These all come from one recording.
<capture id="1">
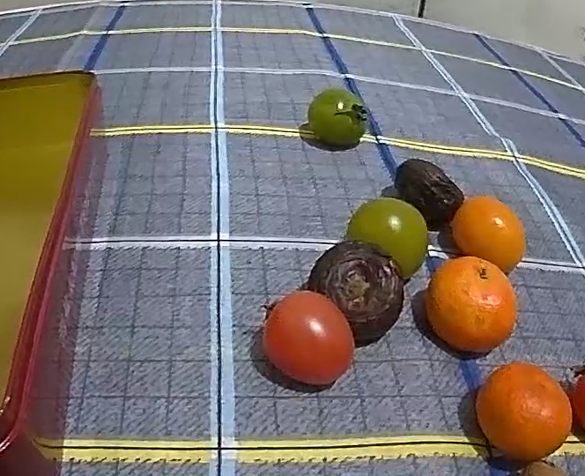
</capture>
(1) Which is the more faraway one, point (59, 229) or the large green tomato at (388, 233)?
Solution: large green tomato at (388, 233)
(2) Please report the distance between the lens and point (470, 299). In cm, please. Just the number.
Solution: 20.9
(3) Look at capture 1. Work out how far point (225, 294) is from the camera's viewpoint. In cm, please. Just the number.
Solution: 22.8
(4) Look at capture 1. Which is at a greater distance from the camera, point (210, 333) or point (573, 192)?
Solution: point (573, 192)
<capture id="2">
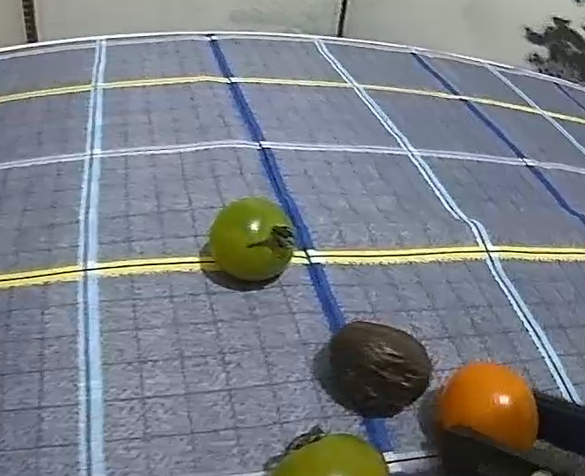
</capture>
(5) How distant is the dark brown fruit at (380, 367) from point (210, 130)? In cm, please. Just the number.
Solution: 22.1
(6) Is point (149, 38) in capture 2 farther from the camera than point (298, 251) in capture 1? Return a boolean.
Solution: True
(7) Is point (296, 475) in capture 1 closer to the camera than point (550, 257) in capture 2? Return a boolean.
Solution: True
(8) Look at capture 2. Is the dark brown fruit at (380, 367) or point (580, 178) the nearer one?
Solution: dark brown fruit at (380, 367)
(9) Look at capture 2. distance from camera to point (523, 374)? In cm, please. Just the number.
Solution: 22.6
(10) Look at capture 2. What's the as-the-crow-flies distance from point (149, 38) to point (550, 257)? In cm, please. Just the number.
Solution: 40.0
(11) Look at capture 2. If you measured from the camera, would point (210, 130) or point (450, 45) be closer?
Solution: point (210, 130)
